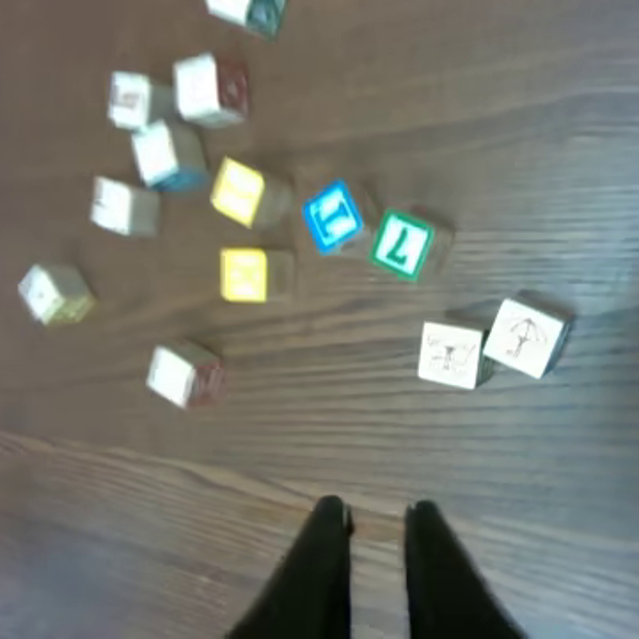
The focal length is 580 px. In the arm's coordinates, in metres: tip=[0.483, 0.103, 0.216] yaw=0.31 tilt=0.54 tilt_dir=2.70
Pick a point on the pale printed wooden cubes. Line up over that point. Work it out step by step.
Pale printed wooden cubes: pixel (528, 338)
Where the gripper would land: (566, 359)
Offset right in the image: about -0.015 m
Offset up in the image: about 0.012 m
Image right, in the arm's axes = (cos(yaw), sin(yaw)) = (cos(0.31), sin(0.31)) = (0.952, 0.305)
Image up, in the arm's axes = (-sin(yaw), cos(yaw)) = (-0.305, 0.952)
Move = offset right * image right + offset up * image up = -0.015 * (0.952, 0.305) + 0.012 * (-0.305, 0.952) = (-0.018, 0.007) m
New position = tip + move = (0.483, 0.103) + (-0.018, 0.007) = (0.465, 0.110) m
Distance to move = sqrt((-0.018)^2 + 0.007^2) = 0.019 m
Already lined up (within 0.02 m)? 0.019 < 0.02, so yes
